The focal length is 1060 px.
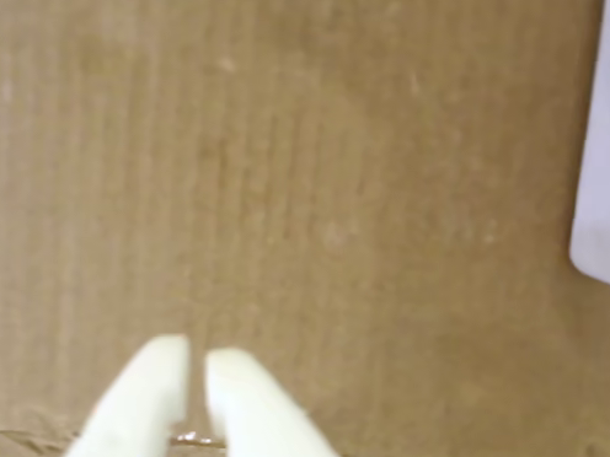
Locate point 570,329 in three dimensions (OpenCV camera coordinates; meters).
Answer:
(0.054, 0.021, 0.216)

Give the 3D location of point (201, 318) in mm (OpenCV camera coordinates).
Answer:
(-21, 18, 213)

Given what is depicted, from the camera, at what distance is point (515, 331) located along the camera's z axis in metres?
0.216

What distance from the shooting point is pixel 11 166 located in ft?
0.678

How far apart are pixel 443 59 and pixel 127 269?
7.4 cm

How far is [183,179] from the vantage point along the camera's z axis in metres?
0.208

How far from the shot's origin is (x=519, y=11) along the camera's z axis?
0.202m

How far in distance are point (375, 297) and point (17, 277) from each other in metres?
0.071

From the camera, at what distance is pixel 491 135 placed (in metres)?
0.207

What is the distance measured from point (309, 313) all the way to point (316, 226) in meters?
0.018

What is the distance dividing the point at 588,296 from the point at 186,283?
81 mm

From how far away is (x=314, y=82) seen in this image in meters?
0.204

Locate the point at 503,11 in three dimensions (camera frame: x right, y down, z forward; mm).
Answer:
(38, -42, 202)

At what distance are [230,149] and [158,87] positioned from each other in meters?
0.018

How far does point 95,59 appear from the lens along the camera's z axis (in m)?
0.203

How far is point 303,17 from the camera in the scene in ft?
0.660

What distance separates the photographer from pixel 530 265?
213 millimetres

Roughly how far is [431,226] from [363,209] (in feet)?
0.046
